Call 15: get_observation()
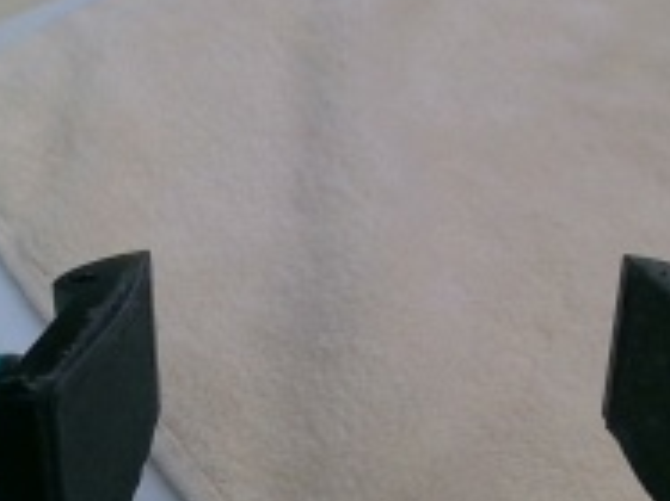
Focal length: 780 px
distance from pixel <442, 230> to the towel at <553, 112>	6 centimeters
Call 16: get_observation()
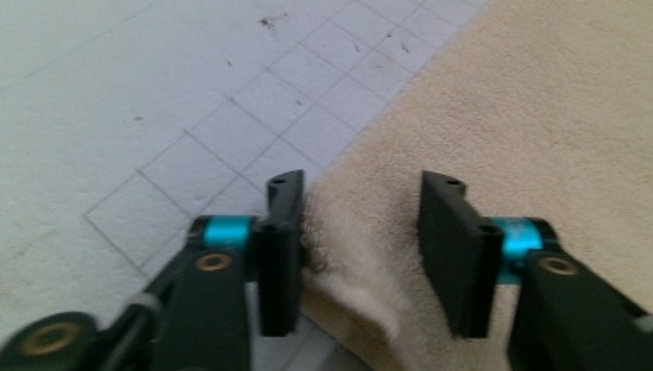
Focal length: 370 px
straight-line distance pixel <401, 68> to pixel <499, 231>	10 centimeters
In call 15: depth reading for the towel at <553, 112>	25 centimeters
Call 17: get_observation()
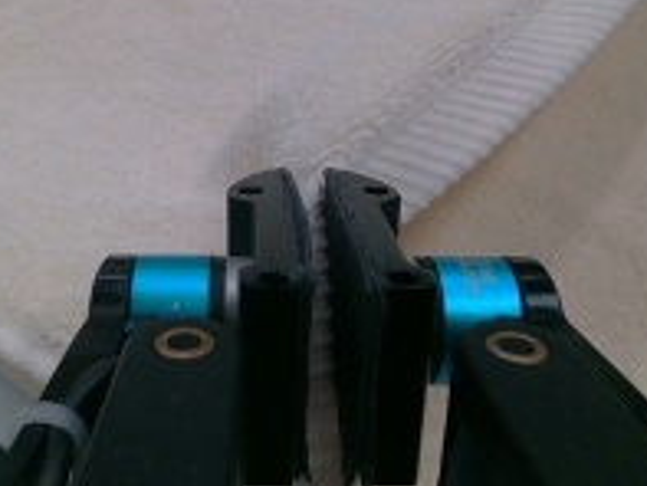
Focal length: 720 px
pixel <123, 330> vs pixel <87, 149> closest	pixel <123, 330>
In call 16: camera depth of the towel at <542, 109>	14 centimeters
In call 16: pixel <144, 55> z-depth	14 centimeters
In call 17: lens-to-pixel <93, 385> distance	7 centimeters
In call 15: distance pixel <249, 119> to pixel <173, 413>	10 centimeters
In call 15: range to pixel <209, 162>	22 centimeters
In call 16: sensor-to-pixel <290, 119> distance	13 centimeters
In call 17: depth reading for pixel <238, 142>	20 centimeters
